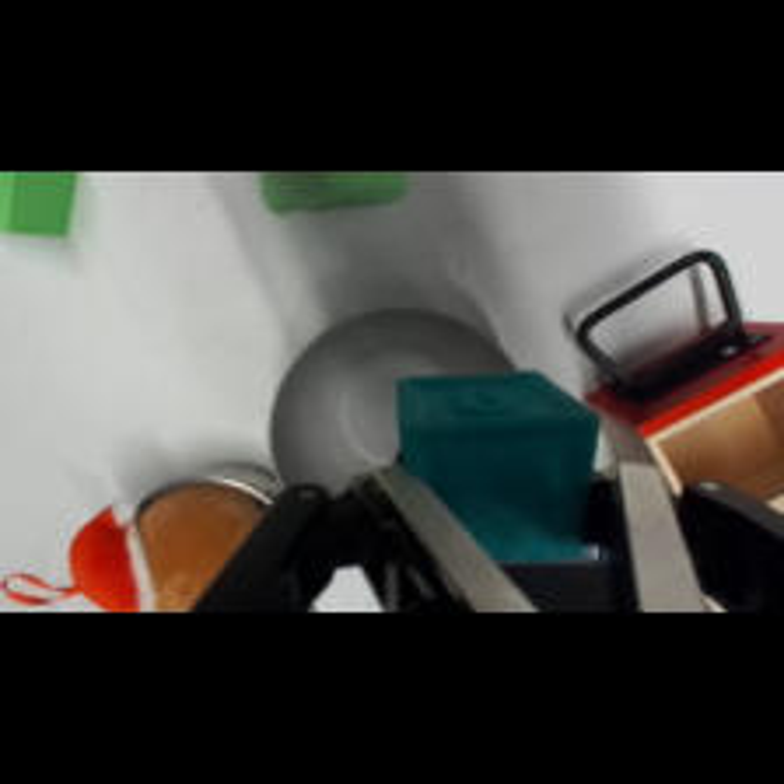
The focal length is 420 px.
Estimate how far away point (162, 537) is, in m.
0.274
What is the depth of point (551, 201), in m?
0.289
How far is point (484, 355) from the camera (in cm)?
27.5
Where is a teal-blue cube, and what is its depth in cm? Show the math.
Location: (512, 456)
Edges: (407, 467), (593, 467)
Span in pixels = 593 - 407 = 186 px
Actual span ≈ 5.2 cm
Distance = focal length * actual span / span in pixels = 420 * 5.2 / 186 = 11.7 cm
